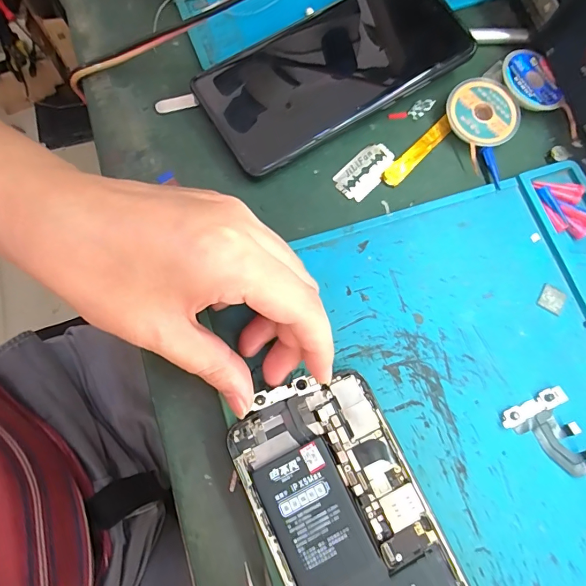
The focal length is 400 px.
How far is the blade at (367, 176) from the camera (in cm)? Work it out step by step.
Opposite edges: (342, 194), (388, 148)
Actual span ≈ 4.0 cm
Apparent span = √((388 - 342)² + (194 - 148)²) = 65 px
Distance from the camera = focal length × actual span / apparent span = 400 × 4.0 / 65 = 24.6 cm
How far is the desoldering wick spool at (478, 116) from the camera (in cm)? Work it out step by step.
Opposite edges: (445, 112), (520, 112)
Actual span ≈ 4.7 cm
Apparent span = 520 - 445 = 75 px
Distance from the camera = focal length × actual span / apparent span = 400 × 4.7 / 75 = 25.1 cm
